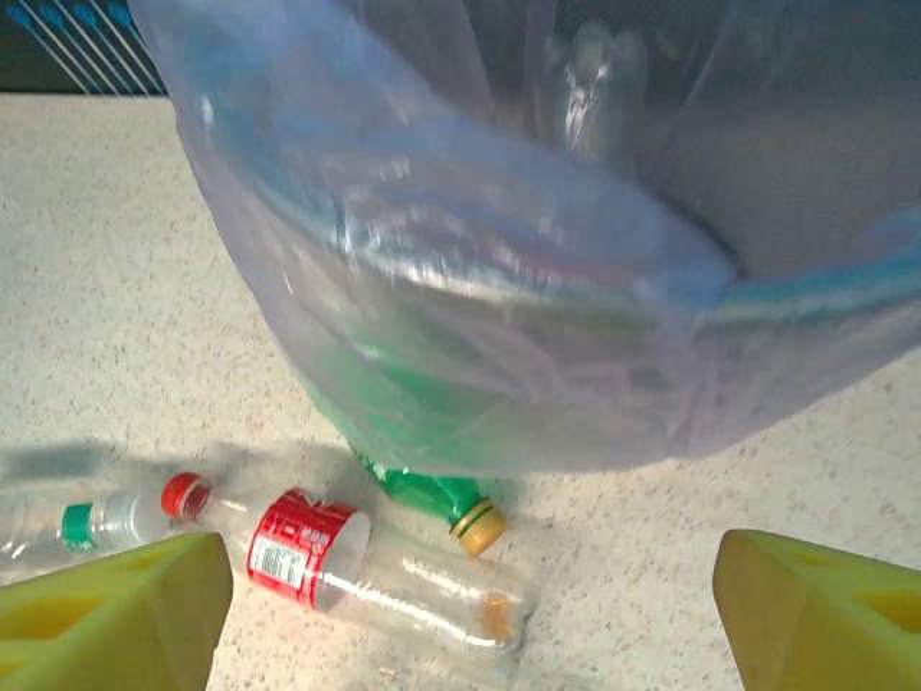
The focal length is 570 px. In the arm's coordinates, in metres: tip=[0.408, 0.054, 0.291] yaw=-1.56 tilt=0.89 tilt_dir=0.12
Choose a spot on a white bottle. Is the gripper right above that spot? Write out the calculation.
White bottle: at (318, 553)
Spot straight below the gripper: (532, 593)
Error right in the picture ~ -0.113 m
Error up in the picture ~ 0.020 m
Picture right, in the arm's axes = (cos(yaw), sin(yaw)) = (cos(-1.56), sin(-1.56)) = (0.011, -1.000)
Picture up, in the arm's axes = (-sin(yaw), cos(yaw)) = (1.000, 0.011)
Move = error right * picture right + error up * picture up = -0.113 * (0.011, -1.000) + 0.020 * (1.000, 0.011) = (0.019, 0.113) m
Target = tip + move = (0.408, 0.054) + (0.019, 0.113) = (0.427, 0.167) m
Distance to move = sqrt(0.019**2 + 0.113**2) = 0.115 m
Lined up (within 0.02 m)? 0.115 >= 0.02, so no
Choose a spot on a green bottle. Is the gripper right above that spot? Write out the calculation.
Green bottle: at (452, 500)
Spot straight below the gripper: (532, 593)
Error right in the picture ~ -0.041 m
Error up in the picture ~ 0.050 m
Picture right, in the arm's axes = (cos(yaw), sin(yaw)) = (cos(-1.56), sin(-1.56)) = (0.011, -1.000)
Picture up, in the arm's axes = (-sin(yaw), cos(yaw)) = (1.000, 0.011)
Move = error right * picture right + error up * picture up = -0.041 * (0.011, -1.000) + 0.050 * (1.000, 0.011) = (0.050, 0.042) m
Target = tip + move = (0.408, 0.054) + (0.050, 0.042) = (0.458, 0.096) m
Distance to move = sqrt(0.050**2 + 0.042**2) = 0.065 m
Lined up (within 0.02 m)? 0.065 >= 0.02, so no
